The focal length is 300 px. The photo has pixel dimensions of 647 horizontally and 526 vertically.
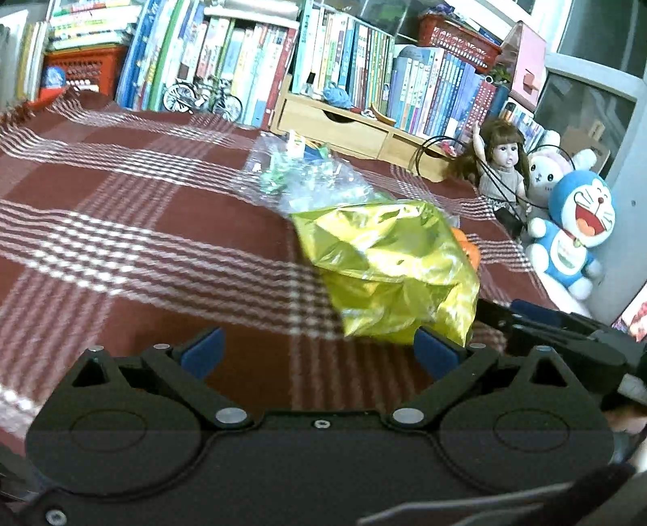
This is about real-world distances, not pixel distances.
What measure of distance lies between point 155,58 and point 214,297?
1.921 ft

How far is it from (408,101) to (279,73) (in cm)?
29.3

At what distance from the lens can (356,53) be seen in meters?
0.577

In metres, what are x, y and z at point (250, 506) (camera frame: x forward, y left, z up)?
(0.035, 0.011, -0.041)

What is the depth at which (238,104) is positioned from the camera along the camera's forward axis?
574mm

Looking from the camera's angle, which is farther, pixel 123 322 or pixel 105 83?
pixel 105 83

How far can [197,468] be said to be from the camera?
4.2 centimetres

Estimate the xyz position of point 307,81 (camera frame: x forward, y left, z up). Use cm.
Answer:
(58.8, 3.0, 37.9)

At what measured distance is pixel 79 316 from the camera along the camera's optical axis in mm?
139

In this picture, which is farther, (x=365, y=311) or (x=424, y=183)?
(x=424, y=183)

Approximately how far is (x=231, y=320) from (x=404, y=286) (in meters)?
0.117

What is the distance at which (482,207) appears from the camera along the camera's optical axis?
57.8cm

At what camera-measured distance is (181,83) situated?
0.518 m

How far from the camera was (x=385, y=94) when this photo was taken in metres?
0.637

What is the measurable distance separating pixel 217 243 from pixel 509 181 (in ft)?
2.106

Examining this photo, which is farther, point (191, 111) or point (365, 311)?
point (191, 111)

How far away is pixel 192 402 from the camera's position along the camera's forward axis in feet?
0.202
